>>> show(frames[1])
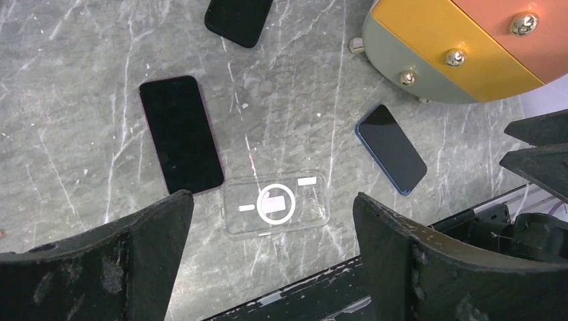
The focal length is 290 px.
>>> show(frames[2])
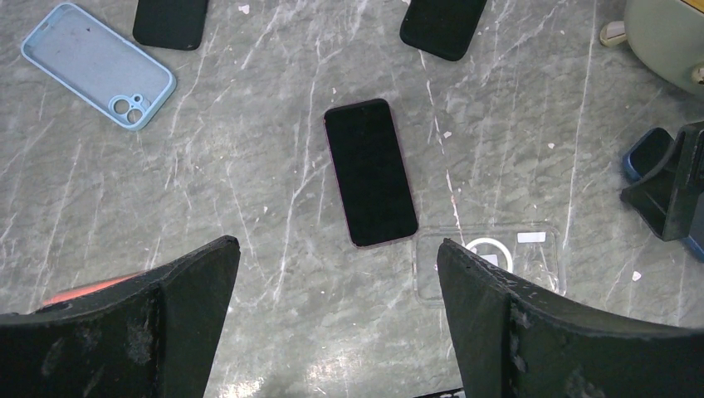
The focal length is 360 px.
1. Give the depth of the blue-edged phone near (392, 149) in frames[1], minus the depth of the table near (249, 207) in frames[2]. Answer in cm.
10.6 centimetres
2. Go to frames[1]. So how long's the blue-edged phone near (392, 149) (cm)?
About 14.8 centimetres
